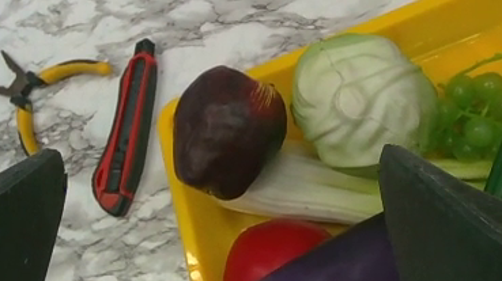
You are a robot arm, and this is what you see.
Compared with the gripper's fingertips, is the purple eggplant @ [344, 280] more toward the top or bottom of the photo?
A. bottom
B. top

A.

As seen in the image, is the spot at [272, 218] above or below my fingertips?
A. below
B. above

A.

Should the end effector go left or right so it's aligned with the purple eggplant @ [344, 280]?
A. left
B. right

B.

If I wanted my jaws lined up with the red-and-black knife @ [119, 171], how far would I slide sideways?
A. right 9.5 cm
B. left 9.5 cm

B.

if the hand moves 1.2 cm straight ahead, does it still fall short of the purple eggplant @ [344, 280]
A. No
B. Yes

B.

